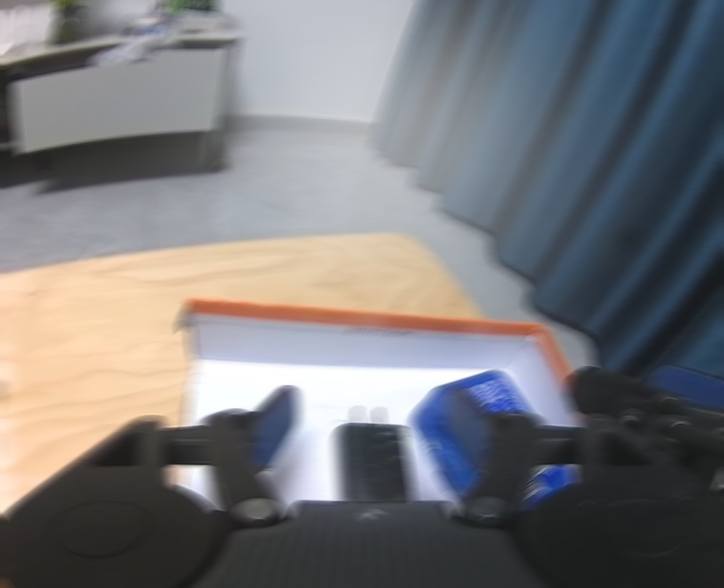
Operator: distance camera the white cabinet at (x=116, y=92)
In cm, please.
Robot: 74.3 cm
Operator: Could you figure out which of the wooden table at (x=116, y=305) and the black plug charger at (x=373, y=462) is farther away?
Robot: the wooden table
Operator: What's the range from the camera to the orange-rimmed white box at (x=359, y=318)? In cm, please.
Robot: 21.6 cm
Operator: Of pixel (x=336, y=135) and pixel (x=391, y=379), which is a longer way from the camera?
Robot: pixel (x=336, y=135)
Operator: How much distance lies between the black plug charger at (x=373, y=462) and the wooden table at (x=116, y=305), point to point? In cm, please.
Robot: 19.8 cm
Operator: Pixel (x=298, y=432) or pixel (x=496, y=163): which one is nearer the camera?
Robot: pixel (x=298, y=432)
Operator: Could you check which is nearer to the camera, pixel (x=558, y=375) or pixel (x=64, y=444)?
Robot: pixel (x=64, y=444)
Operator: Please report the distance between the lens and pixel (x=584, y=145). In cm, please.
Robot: 86.0 cm
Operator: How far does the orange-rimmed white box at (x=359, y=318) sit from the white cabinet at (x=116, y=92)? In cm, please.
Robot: 97.7 cm
